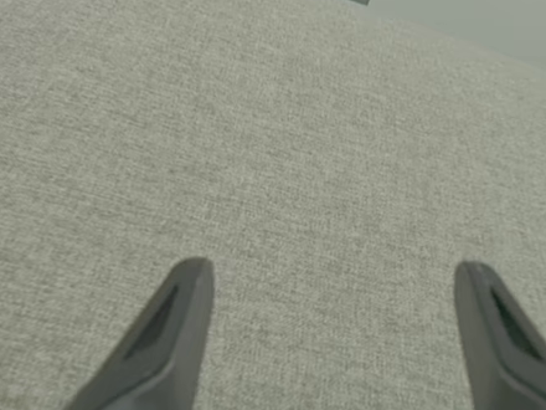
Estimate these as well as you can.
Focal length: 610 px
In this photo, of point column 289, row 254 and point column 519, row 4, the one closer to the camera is point column 289, row 254.
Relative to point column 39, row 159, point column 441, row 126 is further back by 3.0 inches.
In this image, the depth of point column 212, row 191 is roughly 7.6 inches.
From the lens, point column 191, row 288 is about 3.7 inches away.
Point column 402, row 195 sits 8.5 inches from the camera.
